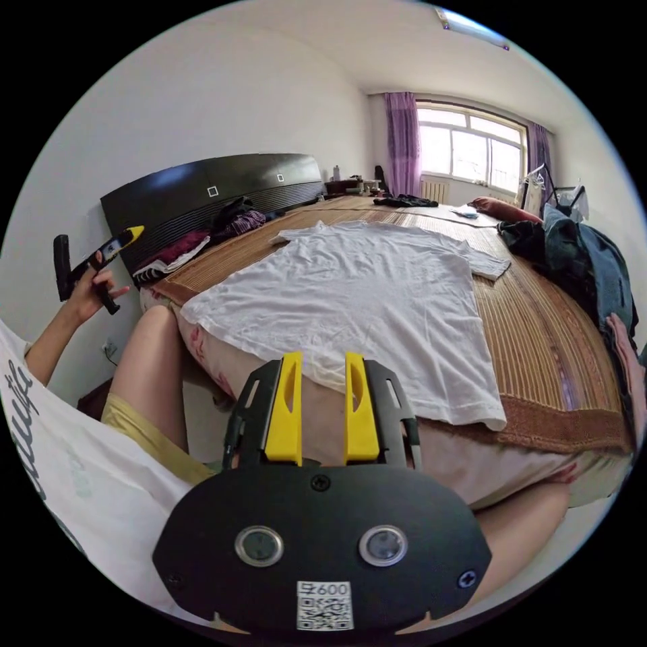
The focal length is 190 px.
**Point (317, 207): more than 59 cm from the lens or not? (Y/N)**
Y

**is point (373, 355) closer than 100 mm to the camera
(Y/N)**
N

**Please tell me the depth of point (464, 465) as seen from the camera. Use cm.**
15.9 cm

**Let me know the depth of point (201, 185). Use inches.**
41.4 in

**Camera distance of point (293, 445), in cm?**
6.1 cm

